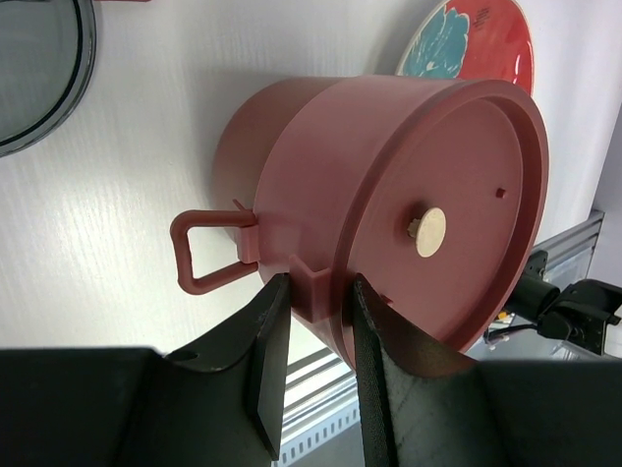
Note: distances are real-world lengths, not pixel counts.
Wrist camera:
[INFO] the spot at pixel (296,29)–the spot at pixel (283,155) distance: 158 mm.
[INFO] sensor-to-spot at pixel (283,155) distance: 160 mm.
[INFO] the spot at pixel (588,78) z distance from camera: 519 mm.
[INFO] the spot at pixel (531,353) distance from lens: 759 mm.
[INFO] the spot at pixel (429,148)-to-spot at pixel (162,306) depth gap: 137 mm.
